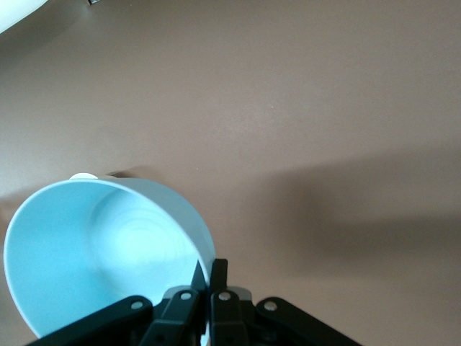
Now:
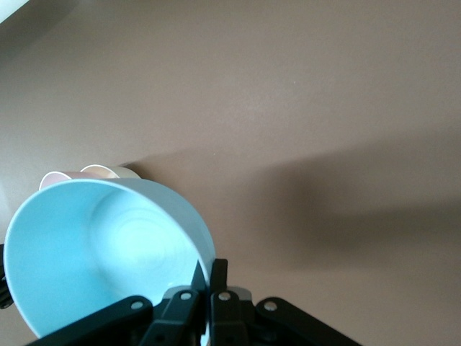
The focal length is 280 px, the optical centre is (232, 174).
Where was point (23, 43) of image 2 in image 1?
[22, 52]
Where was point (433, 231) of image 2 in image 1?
[391, 250]
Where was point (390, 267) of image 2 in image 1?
[352, 281]
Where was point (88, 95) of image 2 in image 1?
[82, 105]
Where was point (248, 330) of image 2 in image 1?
on the gripper
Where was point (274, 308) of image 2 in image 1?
on the gripper
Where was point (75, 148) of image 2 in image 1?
[67, 155]
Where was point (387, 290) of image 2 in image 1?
[350, 302]
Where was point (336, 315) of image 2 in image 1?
hidden
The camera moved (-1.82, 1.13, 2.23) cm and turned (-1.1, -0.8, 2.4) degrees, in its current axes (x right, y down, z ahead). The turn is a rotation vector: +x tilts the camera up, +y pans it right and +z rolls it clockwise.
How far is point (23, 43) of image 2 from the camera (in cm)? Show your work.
In image 1: (22, 52)
Lens distortion: small
Without the rotation = (22, 52) rotated by (1.1, 0.8, -2.4) degrees = (21, 56)
Disparity in y = 56 - 43 = 13 px
Pixels from centre = 56 - 174 = -118 px
Depth = (focal length × move down - pixels from centre × move ahead) / disparity = (280 × 1.13 - (-118) × 2.23) / 13 = (316.4 - (-263.14)) / 13 = 579.54 / 13 = 44.6 cm
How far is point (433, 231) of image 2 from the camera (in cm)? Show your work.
In image 1: (391, 250)
Lens distortion: small
Without the rotation = (391, 250) rotated by (1.1, 0.8, -2.4) degrees = (398, 238)
Disparity in x = 398 - 433 = -35 px
Pixels from centre = 398 - 232 = 166 px
Depth = (focal length × move right - pixels from centre × move ahead) / disparity = (280 × (-1.82) - 166 × 2.23) / (-35) = (-509.6 - 370.18) / (-35) = -879.78 / (-35) = 25.1 cm
